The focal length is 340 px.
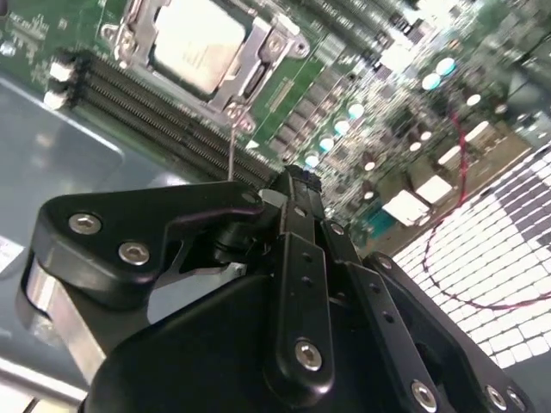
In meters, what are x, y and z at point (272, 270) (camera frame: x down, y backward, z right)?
(0.017, -0.090, 0.000)

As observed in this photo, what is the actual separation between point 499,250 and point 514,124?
6.9cm

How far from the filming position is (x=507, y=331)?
130 millimetres

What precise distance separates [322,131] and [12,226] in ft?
0.562

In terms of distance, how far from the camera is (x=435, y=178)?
18.9 centimetres

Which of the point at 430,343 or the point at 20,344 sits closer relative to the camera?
the point at 430,343

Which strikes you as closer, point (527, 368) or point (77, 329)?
point (77, 329)

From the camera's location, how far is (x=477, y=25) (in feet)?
0.547

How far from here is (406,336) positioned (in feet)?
0.259

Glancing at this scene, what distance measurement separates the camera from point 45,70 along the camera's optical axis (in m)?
0.212

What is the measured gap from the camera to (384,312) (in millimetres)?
83

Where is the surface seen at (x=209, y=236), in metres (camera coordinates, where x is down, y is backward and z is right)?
(0.010, -0.105, -0.020)

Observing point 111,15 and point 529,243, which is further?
point 111,15

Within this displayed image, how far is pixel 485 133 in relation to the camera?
18.2 centimetres

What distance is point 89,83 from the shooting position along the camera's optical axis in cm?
20.8

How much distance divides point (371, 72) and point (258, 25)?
0.066 m

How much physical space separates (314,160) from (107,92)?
137mm

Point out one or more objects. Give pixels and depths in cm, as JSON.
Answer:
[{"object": "cpu cover", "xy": [251, 63], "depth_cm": 18.7}, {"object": "thin rod", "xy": [231, 155], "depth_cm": 22.5}]
